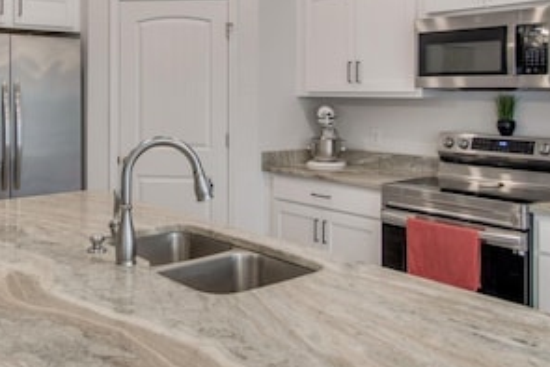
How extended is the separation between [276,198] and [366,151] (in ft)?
2.21

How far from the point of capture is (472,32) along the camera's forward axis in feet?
10.8

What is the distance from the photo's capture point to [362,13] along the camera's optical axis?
12.4 feet

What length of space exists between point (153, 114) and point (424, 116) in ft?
5.38

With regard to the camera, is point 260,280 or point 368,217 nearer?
point 260,280

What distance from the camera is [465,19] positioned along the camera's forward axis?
3.34 meters

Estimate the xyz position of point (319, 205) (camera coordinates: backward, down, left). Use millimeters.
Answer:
(-3783, 120, -245)

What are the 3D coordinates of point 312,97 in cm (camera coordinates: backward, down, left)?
(-426, -58, -24)

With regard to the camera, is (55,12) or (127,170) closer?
(127,170)

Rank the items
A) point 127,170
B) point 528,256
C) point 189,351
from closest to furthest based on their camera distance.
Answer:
point 189,351
point 127,170
point 528,256

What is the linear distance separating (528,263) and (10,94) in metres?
2.78

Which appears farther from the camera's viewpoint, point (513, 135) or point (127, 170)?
point (513, 135)

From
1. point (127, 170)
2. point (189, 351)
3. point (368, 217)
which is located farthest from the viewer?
point (368, 217)

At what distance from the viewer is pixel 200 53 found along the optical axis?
390 centimetres

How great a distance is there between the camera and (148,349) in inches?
45.0

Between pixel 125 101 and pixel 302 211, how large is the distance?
128 centimetres

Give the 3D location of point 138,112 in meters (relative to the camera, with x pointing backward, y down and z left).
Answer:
(-3.93, -0.45, 0.86)

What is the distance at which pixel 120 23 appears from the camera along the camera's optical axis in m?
3.86

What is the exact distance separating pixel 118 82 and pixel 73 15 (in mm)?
538

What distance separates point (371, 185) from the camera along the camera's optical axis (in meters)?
3.47

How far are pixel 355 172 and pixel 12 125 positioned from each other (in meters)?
2.03

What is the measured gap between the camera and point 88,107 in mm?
3913

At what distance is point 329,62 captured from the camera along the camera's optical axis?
3988mm
